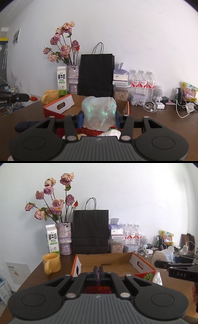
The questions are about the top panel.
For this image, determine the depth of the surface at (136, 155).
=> about 1.5 in
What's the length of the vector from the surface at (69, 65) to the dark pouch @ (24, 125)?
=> about 21.9 in
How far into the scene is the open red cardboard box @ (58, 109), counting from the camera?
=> about 16.3 in
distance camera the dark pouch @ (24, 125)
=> about 9.4 in
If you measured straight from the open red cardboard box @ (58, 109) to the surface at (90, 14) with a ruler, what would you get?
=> about 32.8 in
